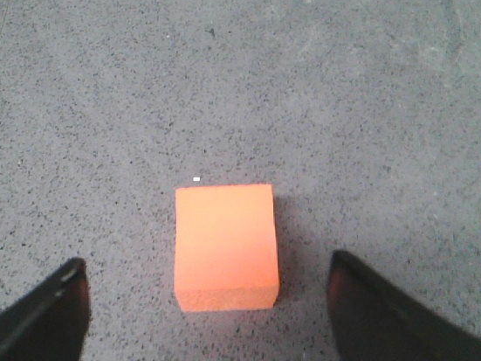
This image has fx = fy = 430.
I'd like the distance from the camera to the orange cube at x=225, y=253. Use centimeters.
It's 24.5 centimeters away.
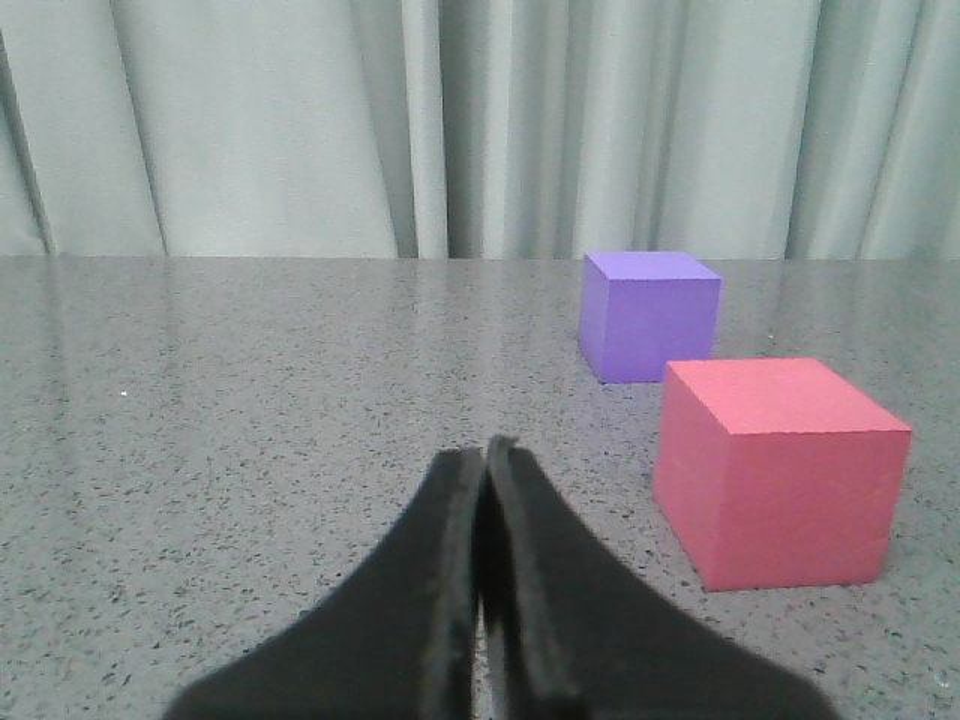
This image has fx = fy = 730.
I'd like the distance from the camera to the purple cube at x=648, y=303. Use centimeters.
It's 38.9 centimeters away.
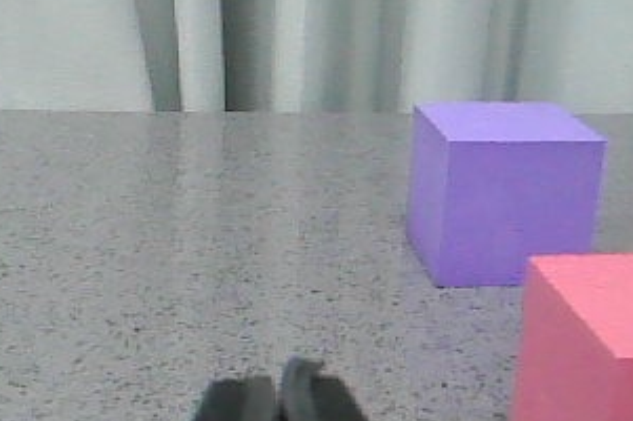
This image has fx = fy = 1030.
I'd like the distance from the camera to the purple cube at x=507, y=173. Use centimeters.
It's 39.1 centimeters away.
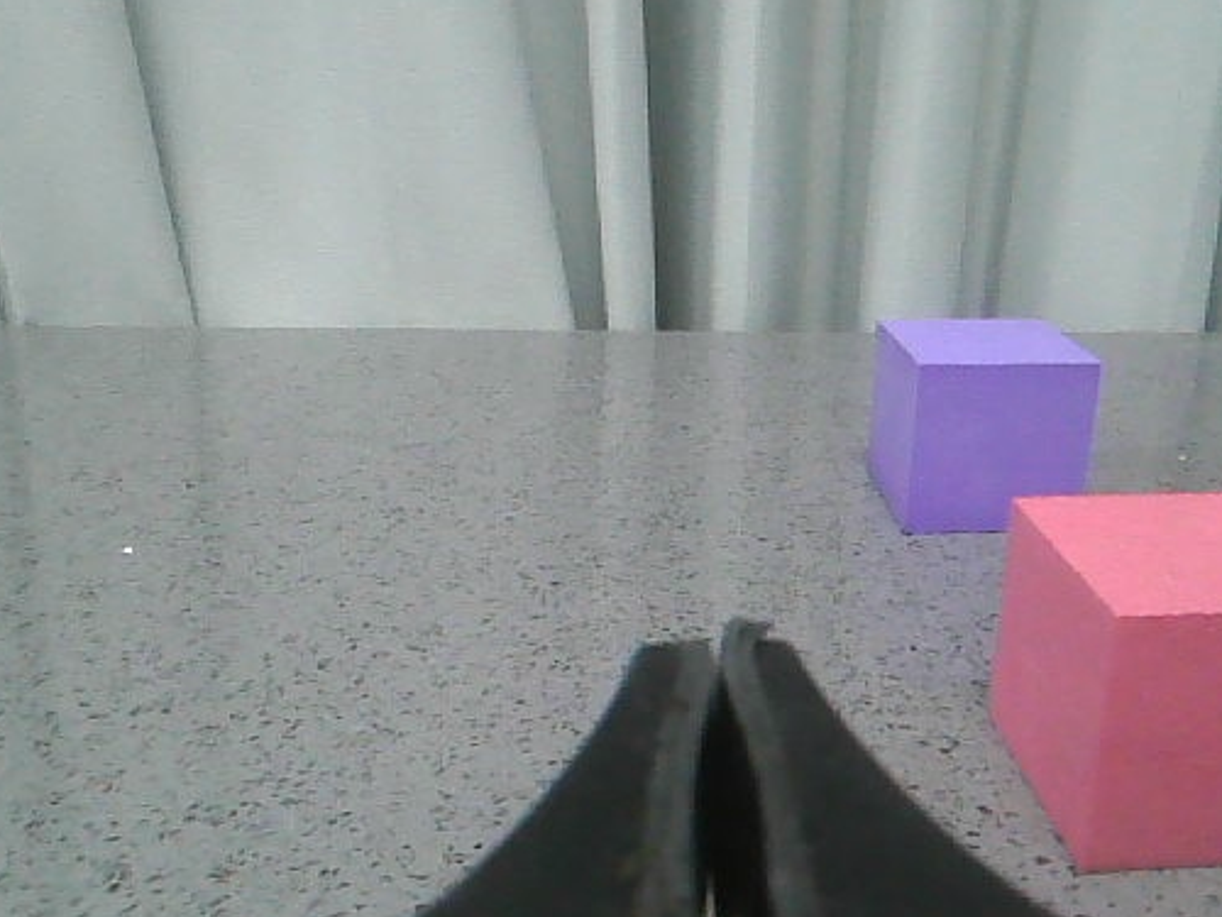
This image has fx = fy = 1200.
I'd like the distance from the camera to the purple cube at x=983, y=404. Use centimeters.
It's 39.0 centimeters away.
